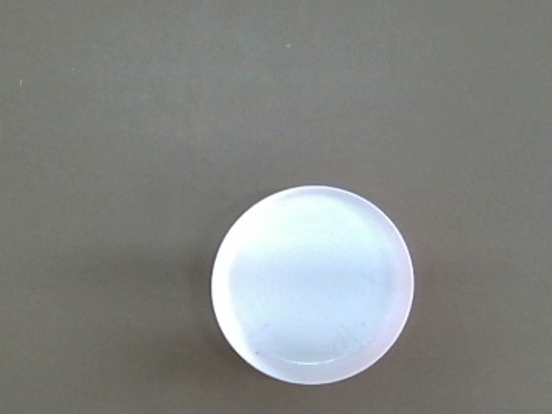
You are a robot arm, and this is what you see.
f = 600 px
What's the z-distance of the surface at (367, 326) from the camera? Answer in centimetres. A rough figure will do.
~57 centimetres
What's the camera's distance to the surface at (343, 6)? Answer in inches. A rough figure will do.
~21 inches
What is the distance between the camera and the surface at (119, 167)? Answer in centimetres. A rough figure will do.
~55 centimetres
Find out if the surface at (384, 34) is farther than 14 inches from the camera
Yep
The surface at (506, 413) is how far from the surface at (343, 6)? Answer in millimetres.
~420 millimetres
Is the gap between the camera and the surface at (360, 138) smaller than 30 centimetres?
Nope
